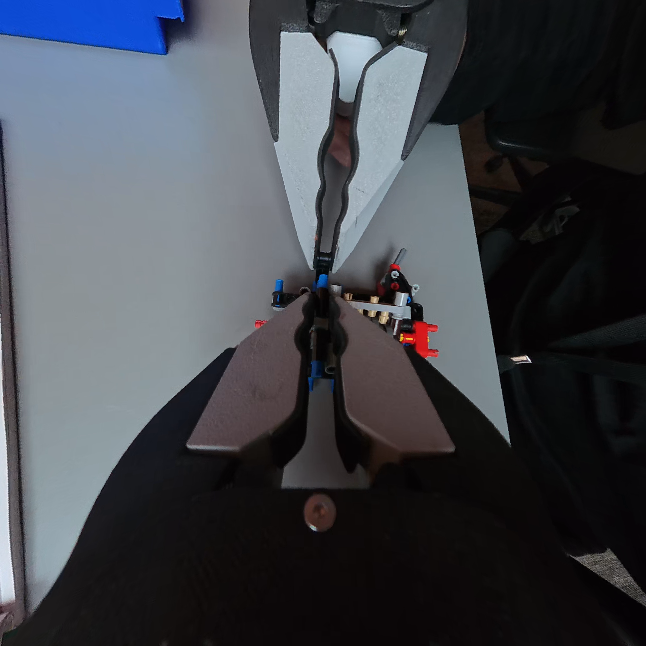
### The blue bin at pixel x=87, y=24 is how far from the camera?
0.179 meters

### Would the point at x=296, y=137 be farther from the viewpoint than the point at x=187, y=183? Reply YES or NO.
NO

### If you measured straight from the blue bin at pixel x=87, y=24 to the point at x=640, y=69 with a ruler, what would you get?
0.411 meters

